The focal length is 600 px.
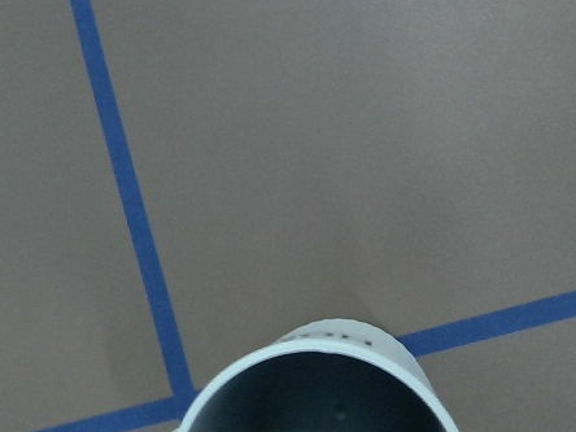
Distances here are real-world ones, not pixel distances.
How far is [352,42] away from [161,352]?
16.2 cm

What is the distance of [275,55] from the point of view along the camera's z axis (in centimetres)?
27.1

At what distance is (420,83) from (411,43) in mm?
18

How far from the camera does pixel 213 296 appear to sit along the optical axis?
0.876 ft

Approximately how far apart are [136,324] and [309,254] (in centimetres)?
8.5

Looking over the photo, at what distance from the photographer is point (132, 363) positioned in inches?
10.65

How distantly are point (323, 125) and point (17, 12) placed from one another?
0.16 metres

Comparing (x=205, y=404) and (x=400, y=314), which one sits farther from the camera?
(x=400, y=314)

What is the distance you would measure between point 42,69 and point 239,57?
98mm

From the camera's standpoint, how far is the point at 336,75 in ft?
0.87

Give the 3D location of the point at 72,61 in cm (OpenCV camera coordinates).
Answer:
(-10.4, -7.4, 28.6)

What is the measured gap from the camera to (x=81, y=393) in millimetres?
273

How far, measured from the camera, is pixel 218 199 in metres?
0.27

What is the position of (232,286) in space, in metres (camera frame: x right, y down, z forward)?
(-0.024, 0.031, 0.266)

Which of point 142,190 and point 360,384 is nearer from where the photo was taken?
point 360,384

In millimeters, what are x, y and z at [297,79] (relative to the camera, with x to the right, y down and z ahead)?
(4, -61, 268)

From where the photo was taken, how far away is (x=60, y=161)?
0.929 ft

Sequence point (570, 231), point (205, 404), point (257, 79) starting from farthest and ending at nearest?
point (257, 79)
point (570, 231)
point (205, 404)

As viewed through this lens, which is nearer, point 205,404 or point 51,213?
point 205,404

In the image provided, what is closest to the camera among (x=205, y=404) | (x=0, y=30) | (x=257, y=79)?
(x=205, y=404)

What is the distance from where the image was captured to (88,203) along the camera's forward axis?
0.28 m

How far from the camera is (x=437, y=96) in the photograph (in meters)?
0.26

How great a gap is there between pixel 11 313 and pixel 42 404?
4.5 centimetres
